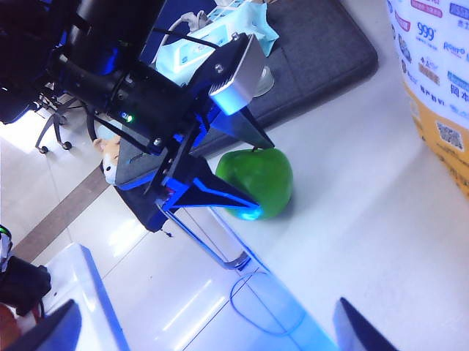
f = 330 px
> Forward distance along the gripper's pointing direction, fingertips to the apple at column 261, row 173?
The apple at column 261, row 173: 211 mm.
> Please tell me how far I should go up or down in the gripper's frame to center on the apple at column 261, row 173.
It's 85 mm down.
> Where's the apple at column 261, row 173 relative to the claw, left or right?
Right.
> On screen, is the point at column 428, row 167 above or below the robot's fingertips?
The point at column 428, row 167 appears above the robot's fingertips in the picture.
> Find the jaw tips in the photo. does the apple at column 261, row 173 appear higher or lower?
In the photo, the apple at column 261, row 173 appears higher than the jaw tips.
